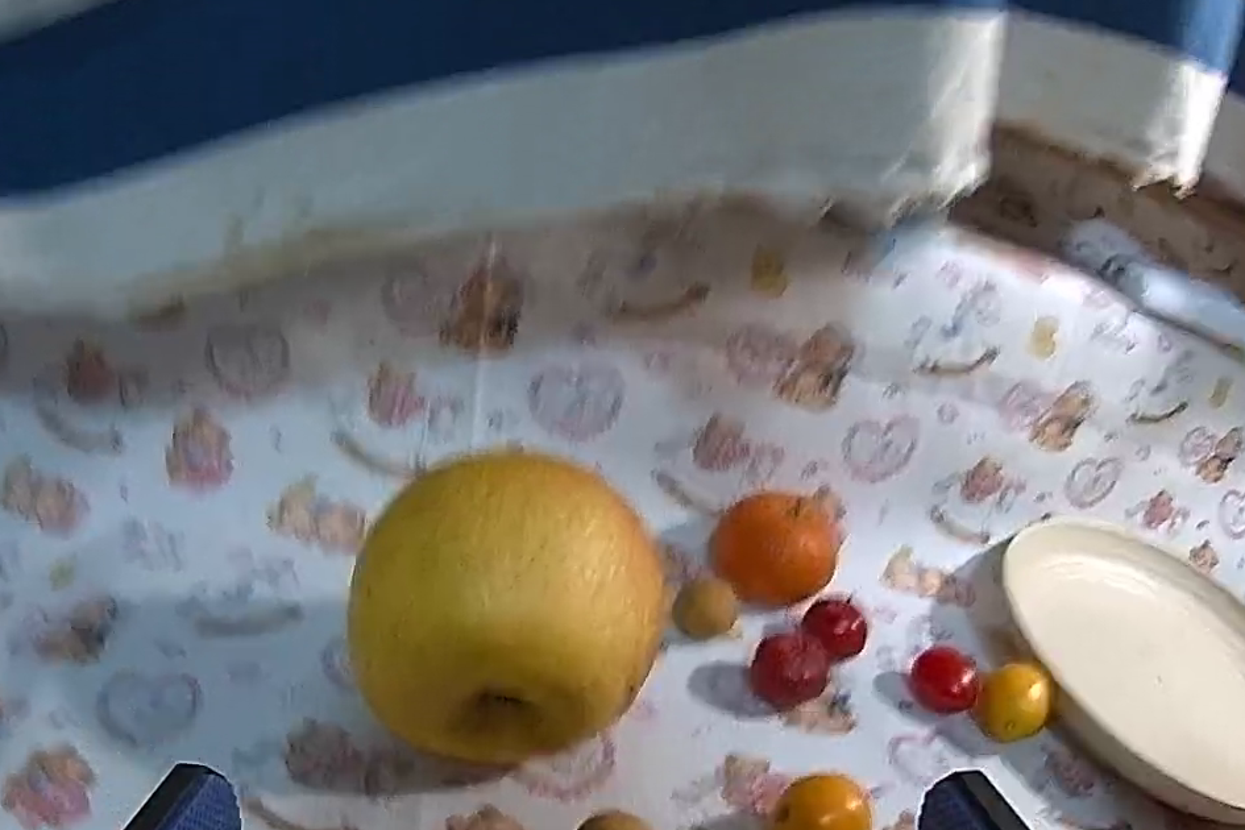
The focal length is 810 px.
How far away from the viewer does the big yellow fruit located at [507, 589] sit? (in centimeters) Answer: 19.1
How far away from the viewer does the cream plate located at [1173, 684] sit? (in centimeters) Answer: 29.5
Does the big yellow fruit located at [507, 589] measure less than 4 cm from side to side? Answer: nope
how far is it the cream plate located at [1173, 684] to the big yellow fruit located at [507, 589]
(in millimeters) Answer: 316
